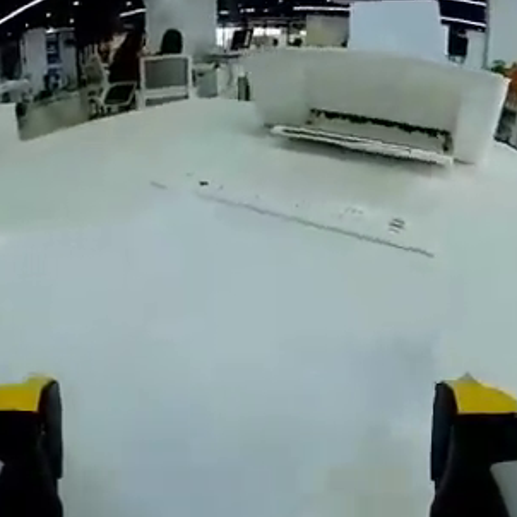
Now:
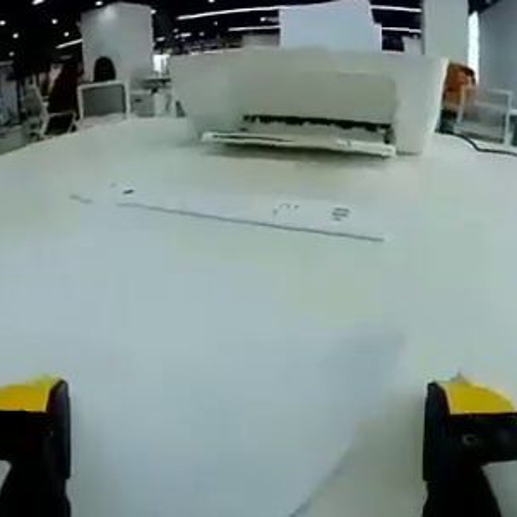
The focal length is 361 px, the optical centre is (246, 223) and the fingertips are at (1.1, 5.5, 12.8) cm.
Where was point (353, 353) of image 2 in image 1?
[389, 357]
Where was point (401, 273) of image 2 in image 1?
[443, 287]
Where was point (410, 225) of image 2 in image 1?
[459, 238]
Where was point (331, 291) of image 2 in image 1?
[379, 299]
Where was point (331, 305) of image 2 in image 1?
[378, 311]
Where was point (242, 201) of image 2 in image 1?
[302, 200]
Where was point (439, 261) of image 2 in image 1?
[478, 279]
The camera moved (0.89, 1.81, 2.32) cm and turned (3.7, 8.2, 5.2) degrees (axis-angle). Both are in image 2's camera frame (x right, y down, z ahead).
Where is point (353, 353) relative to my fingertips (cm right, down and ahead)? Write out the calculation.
In image 1: (389, 357)
Lens distortion: too large to triangulate
Depth ≈ 13.9 cm
Right of the camera ≈ 4.5 cm
Down from the camera ≈ 5.4 cm
From the fingertips = (right, down, depth) − fingertips = (4.5, 5.4, 13.9) − (1.1, 5.5, 12.8) = (3.4, -0.1, 1.1) cm
Is that point where the fingertips would close? maybe
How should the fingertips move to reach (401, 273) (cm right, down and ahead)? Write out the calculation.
In image 1: (443, 287)
Lens distortion: too large to triangulate
Depth ≈ 19.7 cm
Right of the camera ≈ 9.1 cm
Down from the camera ≈ 2.9 cm
From the fingertips = (right, down, depth) − fingertips = (9.1, 2.9, 19.7) − (1.1, 5.5, 12.8) = (8.0, -2.6, 6.9) cm
Is that point where the fingertips would close? no
